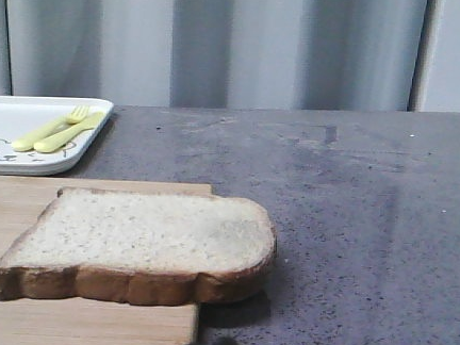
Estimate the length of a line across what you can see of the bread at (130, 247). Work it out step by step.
Real span ≈ 13.8 cm
Endpoints: (13, 243), (275, 253)
Span in the image = √((275 - 13)² + (253 - 243)²) = 262 px
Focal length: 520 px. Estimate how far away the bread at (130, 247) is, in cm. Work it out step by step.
Depth = focal length × real span / span in the image = 520 × 13.8 / 262 = 27.4 cm
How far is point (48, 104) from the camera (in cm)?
67.8
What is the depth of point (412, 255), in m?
0.344
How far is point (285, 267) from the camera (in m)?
0.326
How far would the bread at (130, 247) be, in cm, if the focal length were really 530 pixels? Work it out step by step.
Depth = focal length × real span / span in the image = 530 × 13.8 / 262 = 27.9 cm
